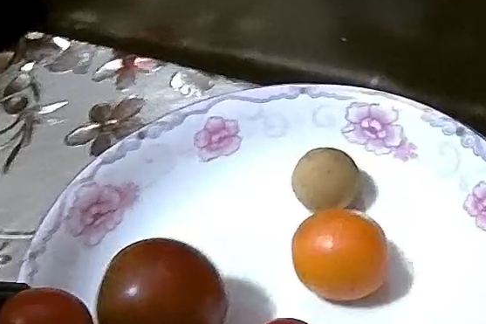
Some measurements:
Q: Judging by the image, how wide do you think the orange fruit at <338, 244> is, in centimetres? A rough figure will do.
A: 3 cm.
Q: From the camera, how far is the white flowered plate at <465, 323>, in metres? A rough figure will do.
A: 0.21 m.
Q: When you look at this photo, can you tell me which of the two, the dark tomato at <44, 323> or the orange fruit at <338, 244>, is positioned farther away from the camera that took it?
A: The orange fruit.
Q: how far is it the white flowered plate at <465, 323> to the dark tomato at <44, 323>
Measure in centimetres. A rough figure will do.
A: 13 cm.
